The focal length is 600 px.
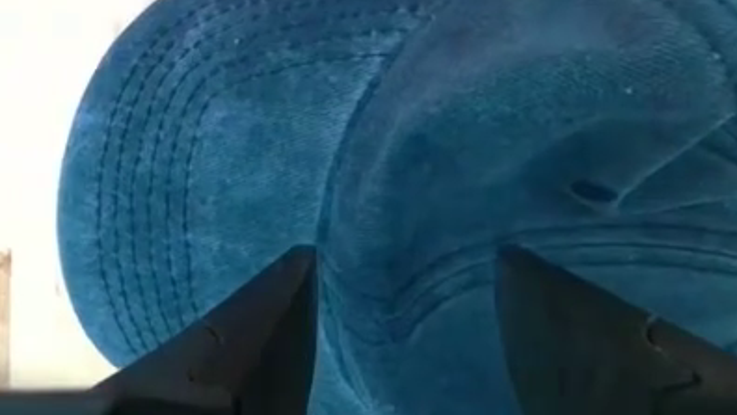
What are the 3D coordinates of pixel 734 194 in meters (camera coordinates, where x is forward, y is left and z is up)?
(0.128, -0.077, 0.003)

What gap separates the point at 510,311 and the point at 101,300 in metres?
0.125

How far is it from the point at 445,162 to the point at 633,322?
61 mm

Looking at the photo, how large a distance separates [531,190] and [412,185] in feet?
0.084

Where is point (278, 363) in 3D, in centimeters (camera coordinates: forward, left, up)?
(7.5, 1.1, -1.9)

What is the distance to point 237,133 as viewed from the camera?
142mm

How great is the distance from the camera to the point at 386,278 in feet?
0.468

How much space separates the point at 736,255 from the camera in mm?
133

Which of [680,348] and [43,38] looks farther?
[43,38]

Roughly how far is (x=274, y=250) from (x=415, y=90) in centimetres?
5.8

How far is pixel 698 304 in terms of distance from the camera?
135 mm

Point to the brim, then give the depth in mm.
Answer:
[192, 110], 142 mm

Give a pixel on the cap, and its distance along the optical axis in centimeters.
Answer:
[499, 110], 12.1 centimeters

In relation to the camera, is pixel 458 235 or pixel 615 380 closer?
pixel 615 380

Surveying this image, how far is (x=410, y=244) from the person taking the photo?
5.49 inches

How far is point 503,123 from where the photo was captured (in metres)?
0.122

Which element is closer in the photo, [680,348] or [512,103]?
[680,348]

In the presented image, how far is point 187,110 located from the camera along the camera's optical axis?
143mm

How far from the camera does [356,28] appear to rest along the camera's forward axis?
12.9 cm
